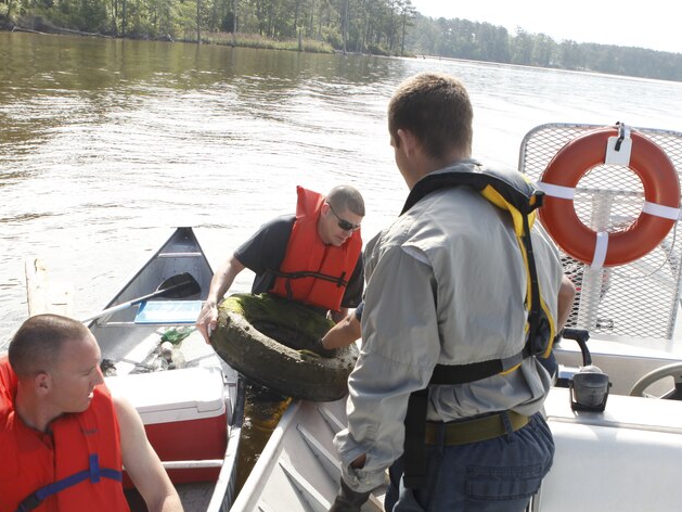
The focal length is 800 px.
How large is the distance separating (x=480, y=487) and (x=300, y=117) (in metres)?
23.2

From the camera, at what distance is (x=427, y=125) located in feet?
6.67

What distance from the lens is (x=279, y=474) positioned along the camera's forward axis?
10.9 ft

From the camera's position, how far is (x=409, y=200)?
2008 millimetres

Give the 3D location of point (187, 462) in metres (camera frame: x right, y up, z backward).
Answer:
(-0.68, -0.91, -3.48)

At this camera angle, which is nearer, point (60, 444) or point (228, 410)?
point (60, 444)

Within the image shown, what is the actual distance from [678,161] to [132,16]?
68.7 metres

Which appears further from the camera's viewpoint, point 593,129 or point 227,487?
point 593,129

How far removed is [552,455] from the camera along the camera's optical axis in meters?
2.10

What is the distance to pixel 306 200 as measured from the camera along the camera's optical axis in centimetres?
445

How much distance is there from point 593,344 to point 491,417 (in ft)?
7.24

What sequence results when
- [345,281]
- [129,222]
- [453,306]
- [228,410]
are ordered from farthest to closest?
1. [129,222]
2. [345,281]
3. [228,410]
4. [453,306]

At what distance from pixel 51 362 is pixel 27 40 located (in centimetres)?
4988

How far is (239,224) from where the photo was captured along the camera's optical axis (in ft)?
42.4

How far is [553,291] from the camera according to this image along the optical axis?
212 centimetres

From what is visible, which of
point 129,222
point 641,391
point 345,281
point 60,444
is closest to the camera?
point 60,444

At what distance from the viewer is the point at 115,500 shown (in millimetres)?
2451

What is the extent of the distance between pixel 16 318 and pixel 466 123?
677cm

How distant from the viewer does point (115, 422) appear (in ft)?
8.19

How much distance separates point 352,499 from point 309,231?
2.39m

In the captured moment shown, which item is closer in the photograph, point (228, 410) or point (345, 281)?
point (228, 410)

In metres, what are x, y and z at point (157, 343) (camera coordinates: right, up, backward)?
(-1.21, -0.58, -5.27)

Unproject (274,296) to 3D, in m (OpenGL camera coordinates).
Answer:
(-0.37, -0.23, -4.43)
